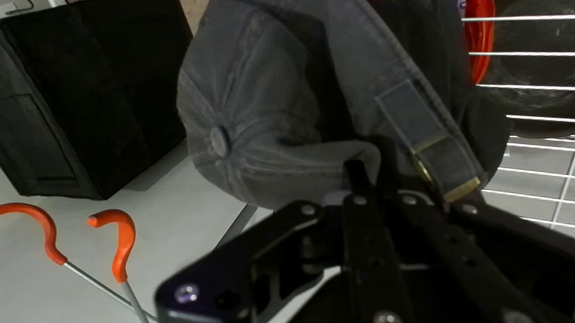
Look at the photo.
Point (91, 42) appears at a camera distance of 122 cm.
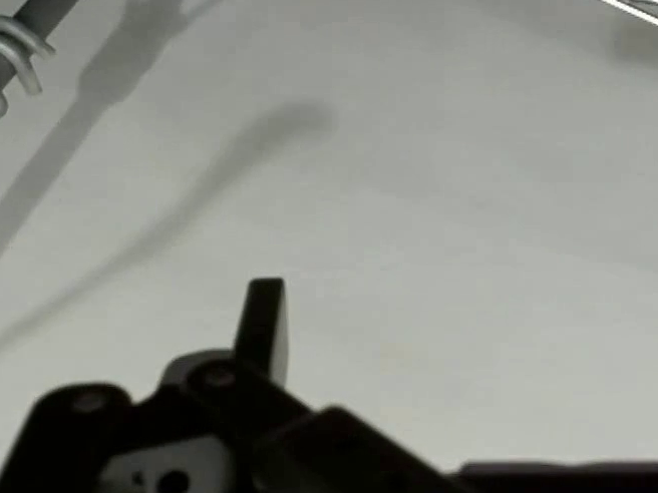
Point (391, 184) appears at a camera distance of 72 cm.
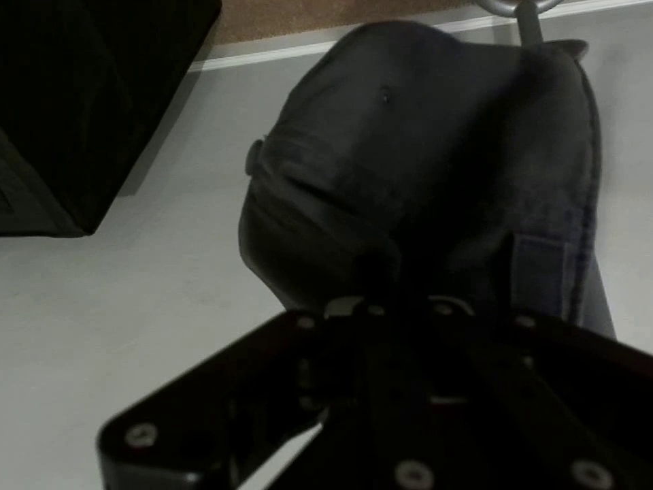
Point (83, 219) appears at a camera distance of 71 cm.
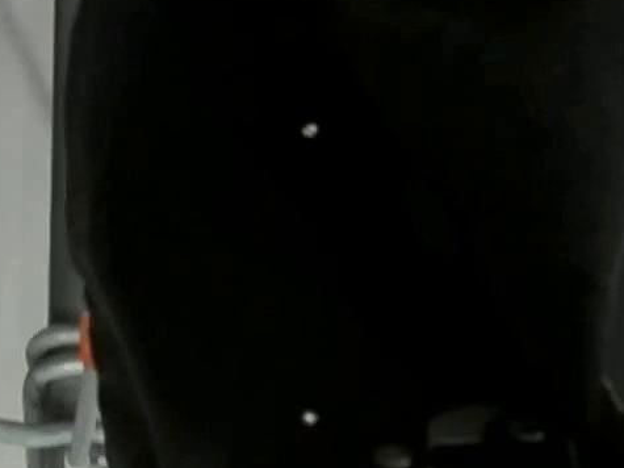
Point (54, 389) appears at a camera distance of 54 cm.
